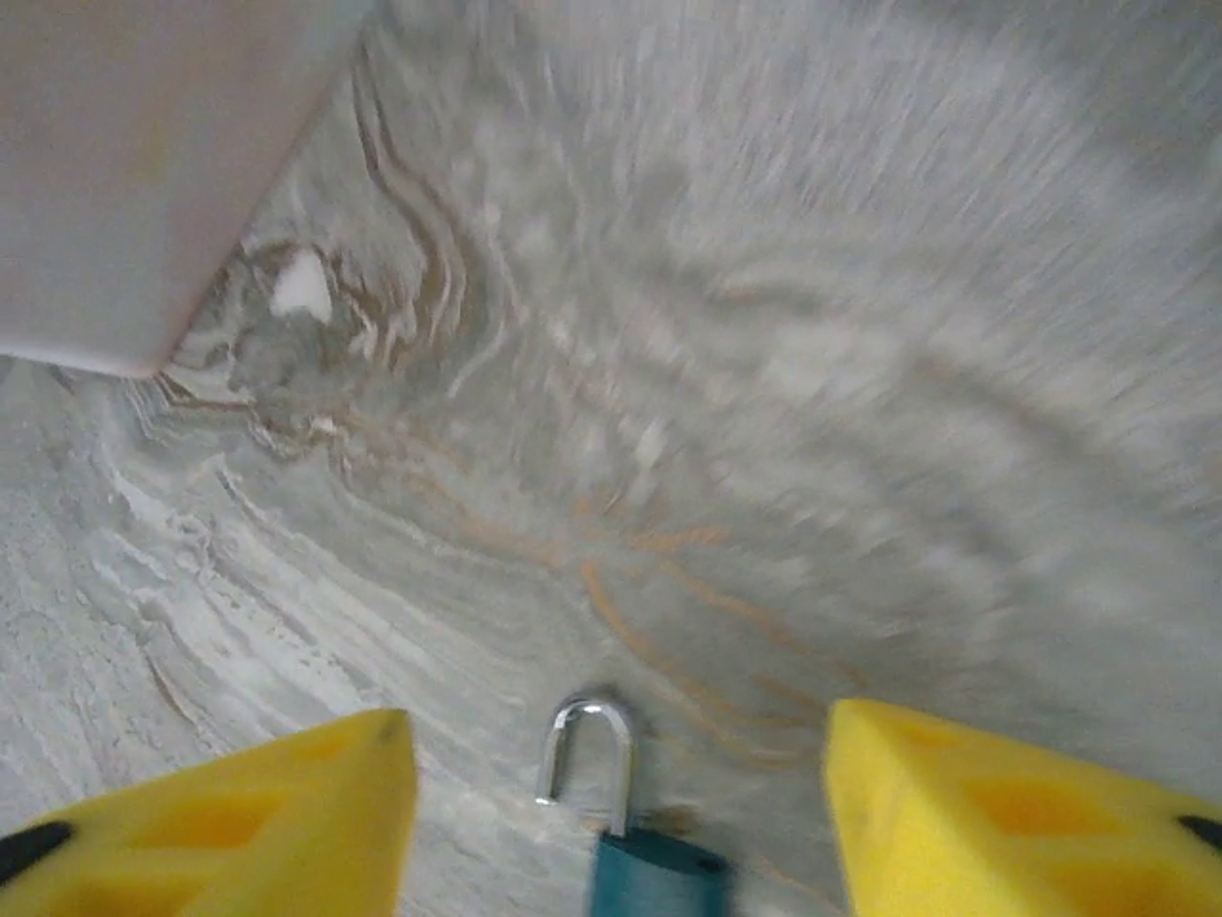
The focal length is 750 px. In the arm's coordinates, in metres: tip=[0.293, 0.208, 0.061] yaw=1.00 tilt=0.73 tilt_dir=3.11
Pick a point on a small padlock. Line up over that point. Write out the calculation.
Small padlock: at (646, 875)
Spot straight below the gripper: (726, 689)
Error right in the image ≈ -0.014 m
Error up in the image ≈ -0.032 m
Image right, in the arm's axes = (cos(yaw), sin(yaw)) = (cos(1.00), sin(1.00)) = (0.540, 0.841)
Image up, in the arm's axes = (-sin(yaw), cos(yaw)) = (-0.841, 0.540)
Move = error right * image right + error up * image up = -0.014 * (0.540, 0.841) + (-0.032) * (-0.841, 0.540) = (0.019, -0.029) m
Target = tip + move = (0.293, 0.208) + (0.019, -0.029) = (0.312, 0.179) m
Length of the move = sqrt(0.019^2 + (-0.029)^2) = 0.035 m
Lined up before moving (within 0.02 m)? 0.035 >= 0.02, so no
